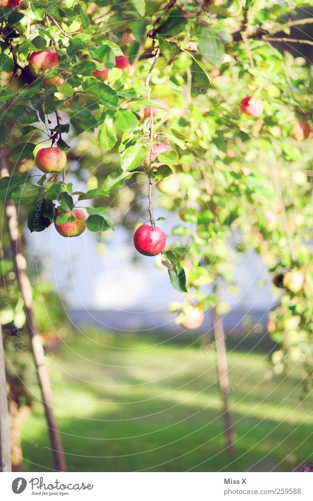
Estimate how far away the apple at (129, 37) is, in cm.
92.4
